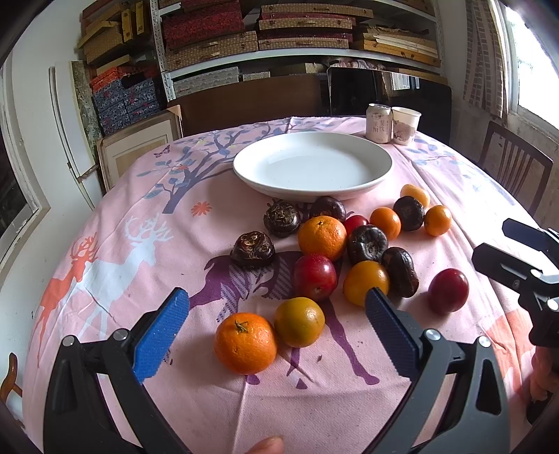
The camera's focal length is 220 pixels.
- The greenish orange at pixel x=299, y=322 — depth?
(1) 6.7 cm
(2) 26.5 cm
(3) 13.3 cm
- 3
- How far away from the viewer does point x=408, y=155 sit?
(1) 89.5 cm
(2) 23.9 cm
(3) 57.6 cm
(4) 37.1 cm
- 4
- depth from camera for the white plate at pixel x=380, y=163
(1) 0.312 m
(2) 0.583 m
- 1
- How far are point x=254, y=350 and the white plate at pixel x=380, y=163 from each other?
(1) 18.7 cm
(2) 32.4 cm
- 2
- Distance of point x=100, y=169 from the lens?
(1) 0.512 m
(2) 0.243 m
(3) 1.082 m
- 3
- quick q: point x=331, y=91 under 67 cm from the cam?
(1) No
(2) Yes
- 1
